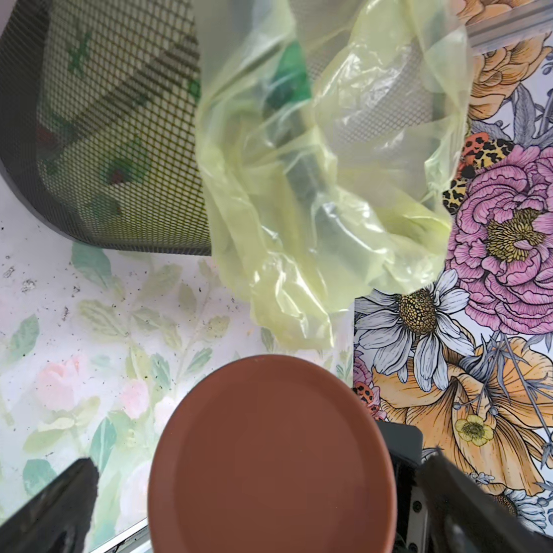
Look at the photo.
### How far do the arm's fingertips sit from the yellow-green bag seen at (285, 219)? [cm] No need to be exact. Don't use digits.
Seven centimetres

